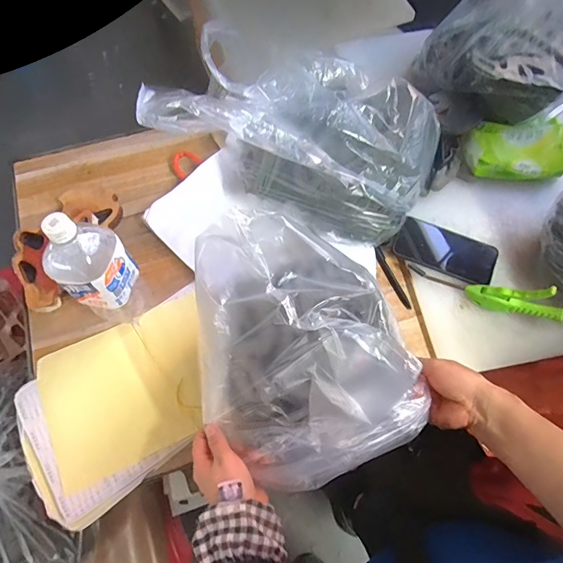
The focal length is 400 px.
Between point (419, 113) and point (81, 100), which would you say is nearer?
point (419, 113)

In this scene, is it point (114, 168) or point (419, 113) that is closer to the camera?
point (419, 113)

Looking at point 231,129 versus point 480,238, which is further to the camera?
point 480,238

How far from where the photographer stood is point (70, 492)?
20.86 inches

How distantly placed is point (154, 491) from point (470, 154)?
3.178 feet

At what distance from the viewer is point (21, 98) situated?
1.537 metres

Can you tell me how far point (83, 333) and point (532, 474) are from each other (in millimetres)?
596

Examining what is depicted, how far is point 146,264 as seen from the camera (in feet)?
2.133

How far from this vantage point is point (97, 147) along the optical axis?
744mm

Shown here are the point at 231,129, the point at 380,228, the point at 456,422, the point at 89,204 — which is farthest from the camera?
the point at 89,204

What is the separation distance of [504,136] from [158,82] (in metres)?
1.542

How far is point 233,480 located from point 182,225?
407 mm

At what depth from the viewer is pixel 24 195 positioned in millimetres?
697

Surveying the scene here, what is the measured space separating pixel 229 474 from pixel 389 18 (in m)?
1.346

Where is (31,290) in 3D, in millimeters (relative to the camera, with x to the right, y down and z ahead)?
(-372, 14, 593)

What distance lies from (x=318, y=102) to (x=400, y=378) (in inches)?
14.64

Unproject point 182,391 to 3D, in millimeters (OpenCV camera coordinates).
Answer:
(-145, 161, 584)

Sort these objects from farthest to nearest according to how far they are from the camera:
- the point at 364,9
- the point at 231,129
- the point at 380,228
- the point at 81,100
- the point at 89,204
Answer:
1. the point at 81,100
2. the point at 364,9
3. the point at 89,204
4. the point at 380,228
5. the point at 231,129

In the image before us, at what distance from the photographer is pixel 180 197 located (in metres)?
0.674

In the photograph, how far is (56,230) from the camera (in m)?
0.439

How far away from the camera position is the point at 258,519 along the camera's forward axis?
381 mm

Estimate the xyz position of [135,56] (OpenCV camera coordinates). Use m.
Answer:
(-0.603, -0.934, 1.650)

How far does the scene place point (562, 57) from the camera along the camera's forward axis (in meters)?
0.610
